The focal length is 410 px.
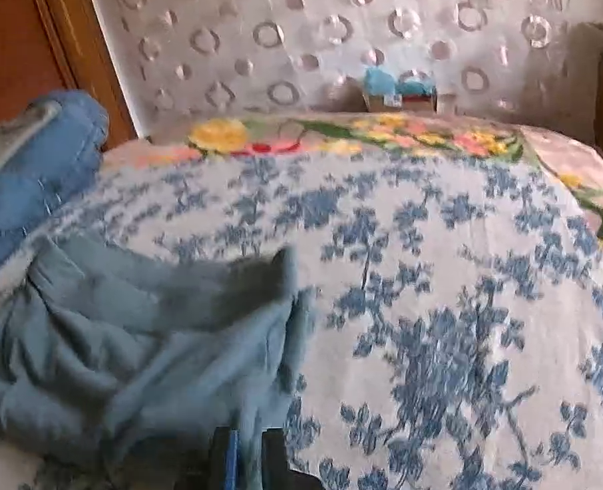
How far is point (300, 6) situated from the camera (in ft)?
5.783

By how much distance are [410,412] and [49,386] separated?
182 millimetres

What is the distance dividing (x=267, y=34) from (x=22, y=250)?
185.7 cm

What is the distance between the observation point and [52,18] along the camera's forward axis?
1.027m

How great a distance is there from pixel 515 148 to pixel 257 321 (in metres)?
1.139

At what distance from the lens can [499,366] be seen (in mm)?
181

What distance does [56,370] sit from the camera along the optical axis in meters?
0.181

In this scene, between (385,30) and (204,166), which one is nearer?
(204,166)

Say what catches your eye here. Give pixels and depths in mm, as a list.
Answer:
- pants (145, 351): 187 mm

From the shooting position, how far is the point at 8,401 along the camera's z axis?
16.9 centimetres

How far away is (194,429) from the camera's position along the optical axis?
144 millimetres

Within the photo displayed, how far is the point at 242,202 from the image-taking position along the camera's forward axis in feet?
1.139

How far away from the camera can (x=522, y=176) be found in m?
0.343

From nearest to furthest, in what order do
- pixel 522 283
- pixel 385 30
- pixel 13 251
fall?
pixel 522 283 < pixel 13 251 < pixel 385 30

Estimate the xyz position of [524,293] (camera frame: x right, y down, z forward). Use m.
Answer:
(0.134, 0.022, 0.221)

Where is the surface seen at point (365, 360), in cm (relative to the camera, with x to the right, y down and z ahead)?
(3.2, 5.5, 19.4)

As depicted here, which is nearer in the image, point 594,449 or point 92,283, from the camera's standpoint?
point 594,449

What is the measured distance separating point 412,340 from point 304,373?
0.058 metres
